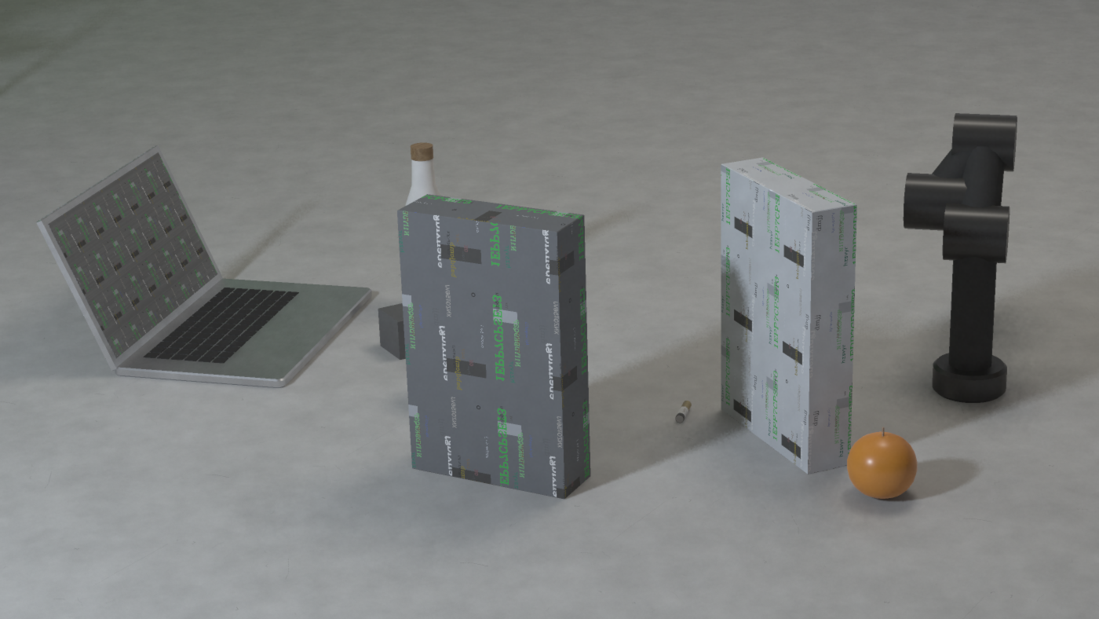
- How far does the camera sit from the box at [787, 312] (m)? Round it.
- 2.2 m
- How far does the camera sit from the laptop at [181, 289] (m)? Round it.
- 2.8 m
- How far does the camera sit from the battery at [683, 412] (m)? Round it.
- 2.4 m
